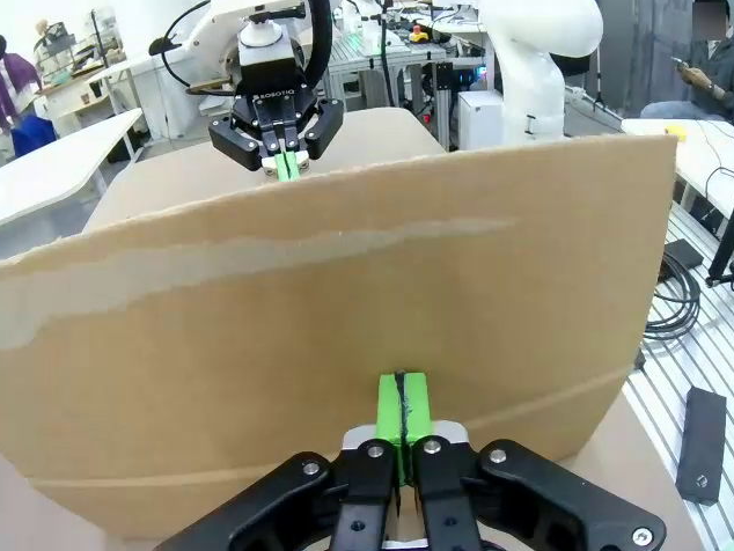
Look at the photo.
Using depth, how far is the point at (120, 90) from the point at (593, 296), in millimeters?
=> 3821 mm.
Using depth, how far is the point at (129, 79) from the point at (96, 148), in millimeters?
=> 2547 mm.
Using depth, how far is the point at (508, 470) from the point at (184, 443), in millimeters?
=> 128 mm.
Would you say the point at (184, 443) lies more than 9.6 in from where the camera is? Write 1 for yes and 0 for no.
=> 0
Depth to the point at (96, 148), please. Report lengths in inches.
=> 37.3 in.
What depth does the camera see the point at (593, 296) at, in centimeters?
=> 14.9 cm.
